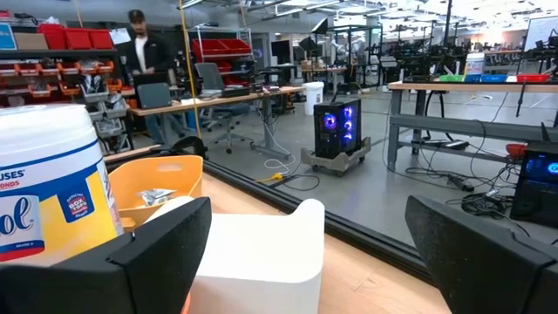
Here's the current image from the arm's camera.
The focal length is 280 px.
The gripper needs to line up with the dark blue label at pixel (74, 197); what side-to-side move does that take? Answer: Left: 13 centimetres.
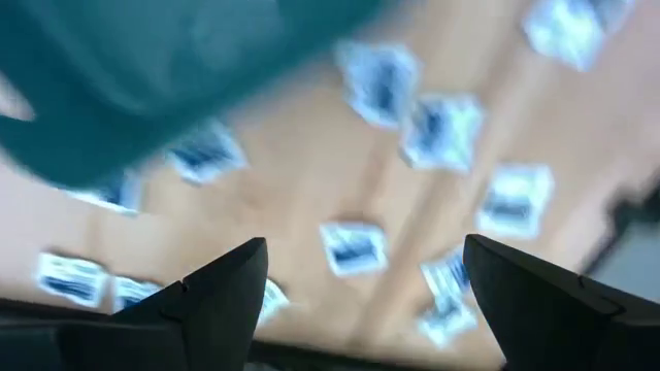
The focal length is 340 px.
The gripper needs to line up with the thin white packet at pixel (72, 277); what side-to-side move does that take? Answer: Left: 23 centimetres.
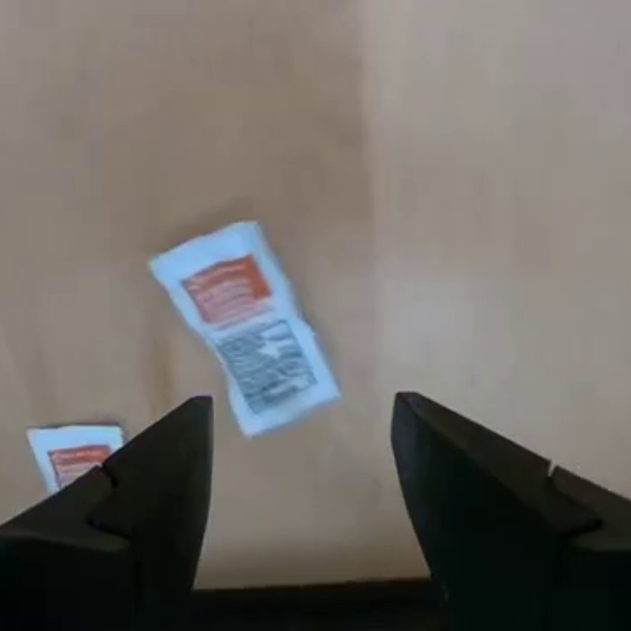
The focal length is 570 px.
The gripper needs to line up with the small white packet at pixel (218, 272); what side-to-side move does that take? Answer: Left: 2 centimetres.
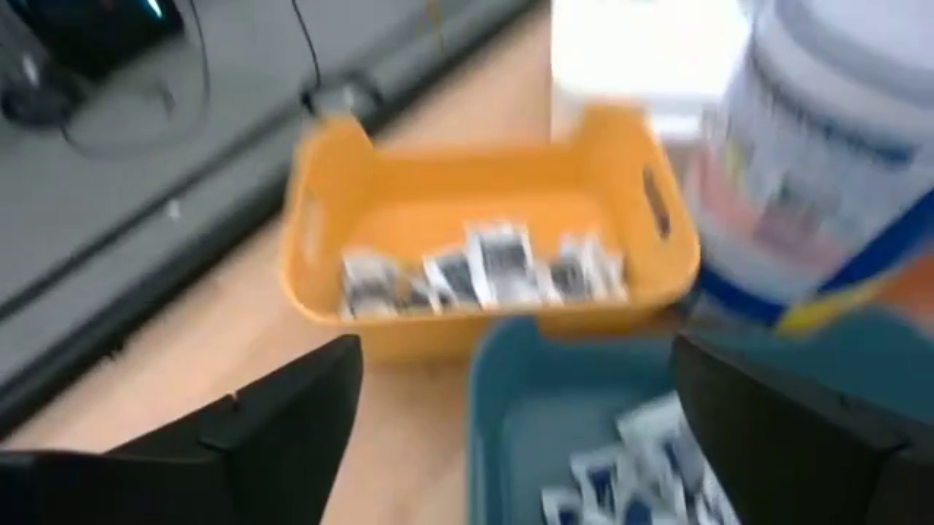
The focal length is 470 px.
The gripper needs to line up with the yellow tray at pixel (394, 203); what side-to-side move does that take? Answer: Left: 6 centimetres.
